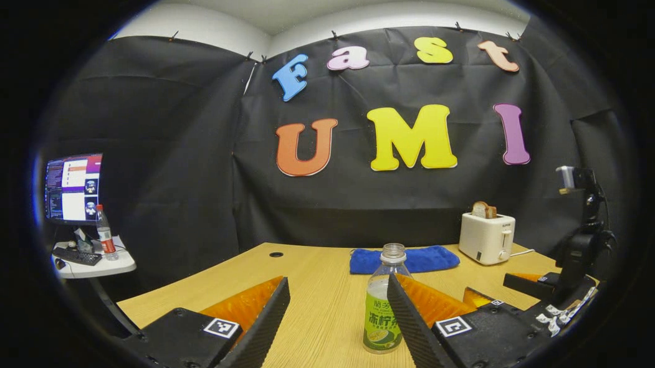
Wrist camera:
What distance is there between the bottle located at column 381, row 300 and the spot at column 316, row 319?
188 millimetres
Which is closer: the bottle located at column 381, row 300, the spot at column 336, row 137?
the bottle located at column 381, row 300
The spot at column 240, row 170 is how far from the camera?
906 millimetres
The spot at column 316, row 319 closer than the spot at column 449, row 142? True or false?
true
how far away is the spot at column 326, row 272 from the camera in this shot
493 millimetres
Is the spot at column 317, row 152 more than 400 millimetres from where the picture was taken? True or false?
true
